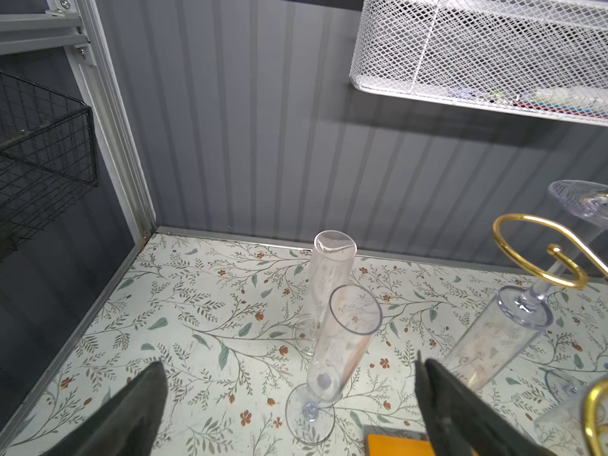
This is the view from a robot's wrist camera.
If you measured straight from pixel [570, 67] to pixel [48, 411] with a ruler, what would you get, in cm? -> 81.4 centimeters
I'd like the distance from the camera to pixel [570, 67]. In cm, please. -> 35.2 centimeters
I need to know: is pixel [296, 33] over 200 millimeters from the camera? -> Yes
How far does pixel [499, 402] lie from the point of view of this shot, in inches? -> 16.4 inches
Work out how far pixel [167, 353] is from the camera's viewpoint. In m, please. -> 0.400 meters
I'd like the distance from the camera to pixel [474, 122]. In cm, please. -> 47.8 centimeters
